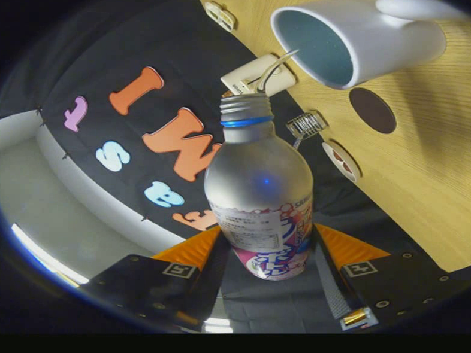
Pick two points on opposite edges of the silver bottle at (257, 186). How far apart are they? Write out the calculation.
Real size ~ 6.0 cm
Endpoints: (204, 186), (312, 186)
Size in the image = 312 - 204 = 108 px
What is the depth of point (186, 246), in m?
0.11
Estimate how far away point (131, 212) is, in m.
1.30
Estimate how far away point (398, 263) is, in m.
0.06
